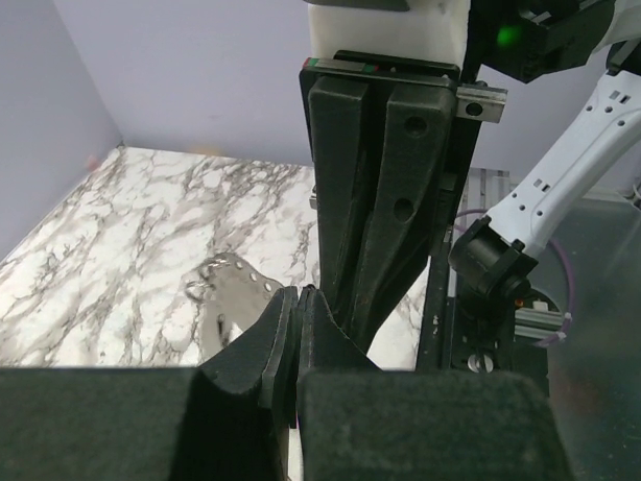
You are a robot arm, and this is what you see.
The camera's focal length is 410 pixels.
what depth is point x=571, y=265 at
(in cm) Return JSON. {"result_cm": 60.2}
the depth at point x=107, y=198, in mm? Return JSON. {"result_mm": 792}
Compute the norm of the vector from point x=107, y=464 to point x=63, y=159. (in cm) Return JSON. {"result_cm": 93.0}
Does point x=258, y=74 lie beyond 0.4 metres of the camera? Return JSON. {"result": true}
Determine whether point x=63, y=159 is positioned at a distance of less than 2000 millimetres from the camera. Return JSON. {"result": true}
